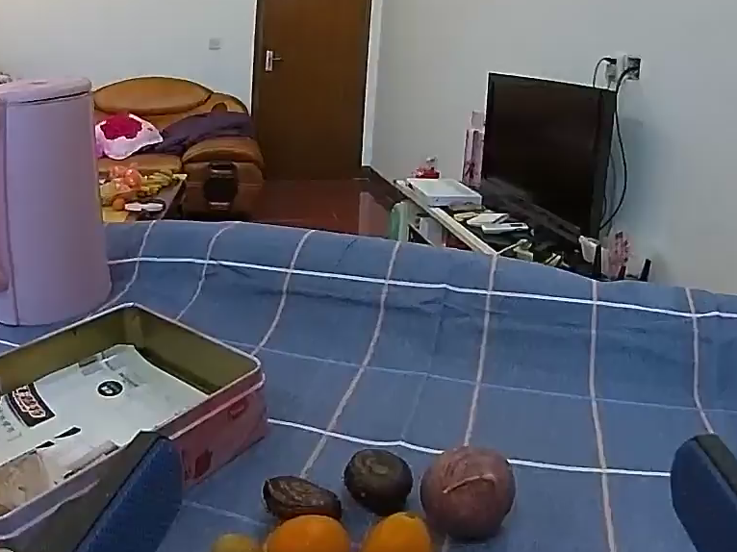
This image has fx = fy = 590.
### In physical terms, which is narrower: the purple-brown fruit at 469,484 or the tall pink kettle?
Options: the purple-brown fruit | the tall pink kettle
the purple-brown fruit

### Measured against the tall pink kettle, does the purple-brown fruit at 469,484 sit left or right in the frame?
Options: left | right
right

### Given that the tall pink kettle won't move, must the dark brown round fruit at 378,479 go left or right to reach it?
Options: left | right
left

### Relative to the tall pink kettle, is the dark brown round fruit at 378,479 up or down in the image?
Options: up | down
down

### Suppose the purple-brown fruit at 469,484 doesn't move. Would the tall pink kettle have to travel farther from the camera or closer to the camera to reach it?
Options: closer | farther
closer

